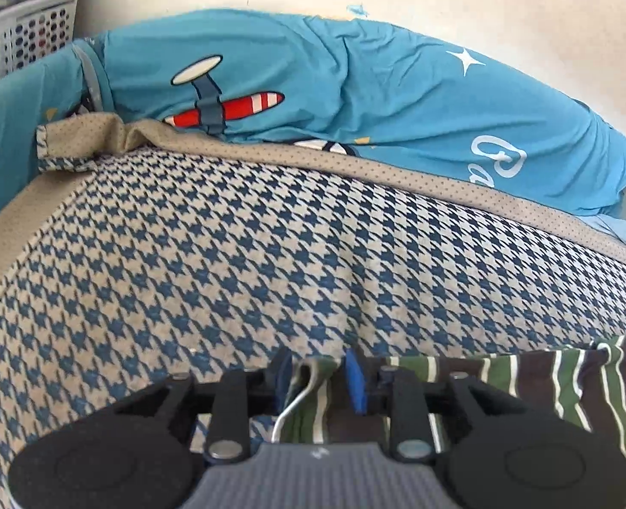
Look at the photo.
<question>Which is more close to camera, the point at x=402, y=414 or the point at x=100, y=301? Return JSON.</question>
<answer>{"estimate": "point at x=402, y=414"}</answer>
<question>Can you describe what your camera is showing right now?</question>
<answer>My gripper is over a surface covered by a houndstooth-patterned fabric with a beige dotted border. A striped green, brown and white cloth lies at the gripper, and a bright blue printed fabric is bunched up along the back by a pale wall. Part of a white basket with holes shows in the top left corner.</answer>
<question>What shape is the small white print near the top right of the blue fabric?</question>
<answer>A four-pointed star</answer>
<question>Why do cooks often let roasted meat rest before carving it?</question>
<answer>Resting helps the meat hold on to its juices, so less runs out when it is cut.</answer>
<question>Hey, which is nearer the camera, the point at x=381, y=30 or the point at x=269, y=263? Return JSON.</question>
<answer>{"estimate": "point at x=269, y=263"}</answer>
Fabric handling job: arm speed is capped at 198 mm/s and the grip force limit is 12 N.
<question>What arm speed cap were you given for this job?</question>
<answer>The arm speed is capped at 198 mm/s.</answer>
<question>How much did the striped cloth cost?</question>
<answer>I can't tell its price from a photo.</answer>
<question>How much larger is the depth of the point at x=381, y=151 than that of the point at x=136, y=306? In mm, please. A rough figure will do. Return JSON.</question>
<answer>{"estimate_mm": 140}</answer>
